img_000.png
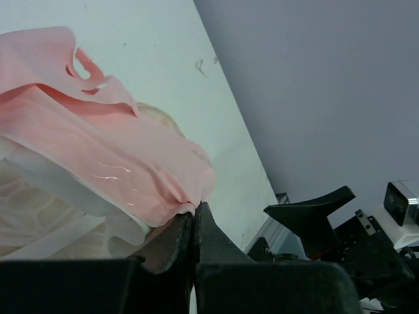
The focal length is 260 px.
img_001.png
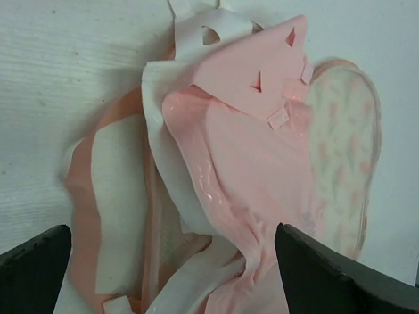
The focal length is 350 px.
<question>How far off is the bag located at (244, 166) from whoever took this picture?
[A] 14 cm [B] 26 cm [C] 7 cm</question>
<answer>B</answer>
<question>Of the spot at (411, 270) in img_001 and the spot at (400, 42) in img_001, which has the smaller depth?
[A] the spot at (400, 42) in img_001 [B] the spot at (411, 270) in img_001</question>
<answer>A</answer>
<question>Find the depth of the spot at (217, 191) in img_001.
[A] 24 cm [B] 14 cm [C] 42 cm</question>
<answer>A</answer>
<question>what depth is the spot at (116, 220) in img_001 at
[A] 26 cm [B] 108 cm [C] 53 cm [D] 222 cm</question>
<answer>A</answer>
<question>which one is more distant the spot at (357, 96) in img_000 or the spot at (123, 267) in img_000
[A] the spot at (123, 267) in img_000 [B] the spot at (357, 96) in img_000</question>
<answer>B</answer>
